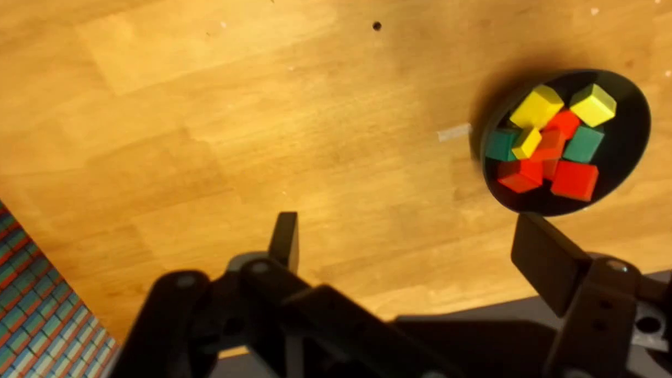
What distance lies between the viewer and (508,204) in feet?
1.58

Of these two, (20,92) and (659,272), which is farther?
(659,272)

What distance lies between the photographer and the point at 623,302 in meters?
0.09

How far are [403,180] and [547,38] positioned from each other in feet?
0.73

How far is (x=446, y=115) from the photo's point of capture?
473 mm

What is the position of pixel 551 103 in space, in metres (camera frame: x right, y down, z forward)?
(0.229, -0.091, 0.429)

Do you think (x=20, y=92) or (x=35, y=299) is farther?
(x=35, y=299)

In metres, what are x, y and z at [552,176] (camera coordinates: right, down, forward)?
(0.259, -0.014, 0.480)

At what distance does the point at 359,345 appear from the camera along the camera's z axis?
0.08 m

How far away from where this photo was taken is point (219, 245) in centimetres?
56.9

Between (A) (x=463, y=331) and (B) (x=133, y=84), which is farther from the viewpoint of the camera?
(B) (x=133, y=84)

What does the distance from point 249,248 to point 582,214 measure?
45.8 cm

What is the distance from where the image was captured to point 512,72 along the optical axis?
448mm

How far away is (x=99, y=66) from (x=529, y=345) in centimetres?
50.3

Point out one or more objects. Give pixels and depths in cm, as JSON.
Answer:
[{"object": "orange-red block", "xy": [549, 145], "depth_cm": 44.8}, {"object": "bowl", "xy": [621, 136], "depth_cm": 45.4}]

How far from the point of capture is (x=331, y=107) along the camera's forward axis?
1.539 feet

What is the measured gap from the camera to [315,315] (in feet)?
0.28

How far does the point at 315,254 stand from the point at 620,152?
1.301ft
